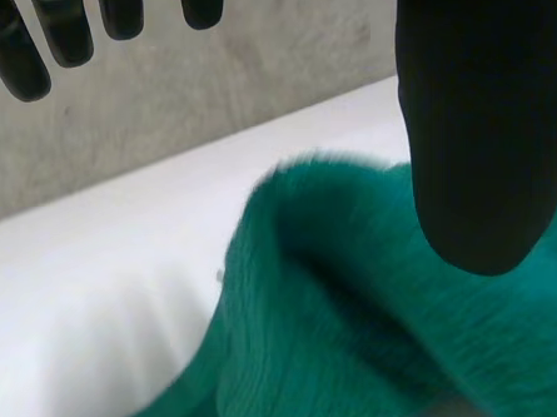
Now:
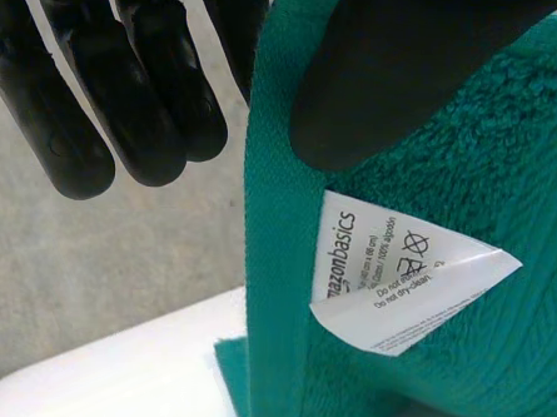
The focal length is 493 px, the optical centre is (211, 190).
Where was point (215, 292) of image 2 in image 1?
[54, 196]
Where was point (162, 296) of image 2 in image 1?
out of view
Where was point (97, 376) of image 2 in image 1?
out of view
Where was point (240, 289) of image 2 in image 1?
[77, 195]
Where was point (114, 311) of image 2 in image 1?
out of view
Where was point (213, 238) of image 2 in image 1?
[48, 146]
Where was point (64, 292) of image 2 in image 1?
out of view
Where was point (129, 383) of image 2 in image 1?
out of view
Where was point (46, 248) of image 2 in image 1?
out of view
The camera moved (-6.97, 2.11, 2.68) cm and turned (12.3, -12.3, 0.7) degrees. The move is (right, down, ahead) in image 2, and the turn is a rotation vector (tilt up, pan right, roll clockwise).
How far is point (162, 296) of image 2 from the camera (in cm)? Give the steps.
Same point in image 1: out of view, so can't triangulate
Depth by eye ≈ 60.3 cm
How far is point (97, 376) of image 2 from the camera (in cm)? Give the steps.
Same point in image 1: out of view, so can't triangulate
Depth by eye ≈ 49.3 cm
